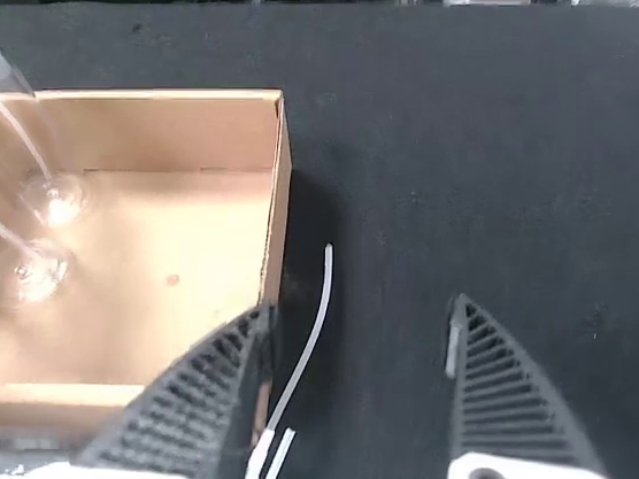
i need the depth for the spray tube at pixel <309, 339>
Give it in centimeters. From where the picture was taken, the spray tube at pixel <309, 339> is about 27.6 cm away.
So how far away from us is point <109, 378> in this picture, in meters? The camera sees point <109, 378> at a depth of 0.271 m.
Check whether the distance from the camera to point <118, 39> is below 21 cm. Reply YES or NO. NO
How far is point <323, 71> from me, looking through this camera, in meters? Measured from the camera, point <323, 71> is 0.404 m away.
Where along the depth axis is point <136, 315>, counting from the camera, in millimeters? In camera coordinates, point <136, 315> has a depth of 289 mm.
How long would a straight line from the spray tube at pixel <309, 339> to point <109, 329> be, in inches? Measured point to point, the spray tube at pixel <309, 339> and point <109, 329> are 4.3 in apart.
